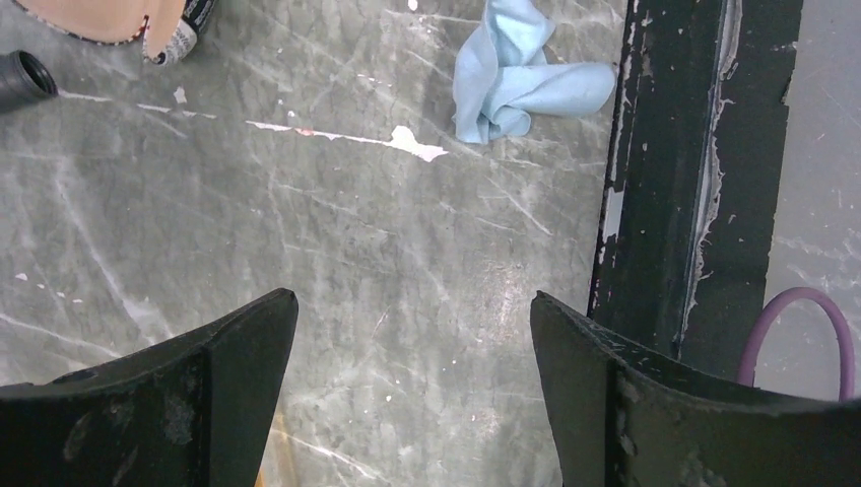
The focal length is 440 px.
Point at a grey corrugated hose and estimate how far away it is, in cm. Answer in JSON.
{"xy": [27, 86], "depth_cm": 21.4}
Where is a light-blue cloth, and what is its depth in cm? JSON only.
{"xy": [510, 85], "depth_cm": 23.2}
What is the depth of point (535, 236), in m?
0.27
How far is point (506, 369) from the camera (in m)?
0.27
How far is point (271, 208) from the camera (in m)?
0.25
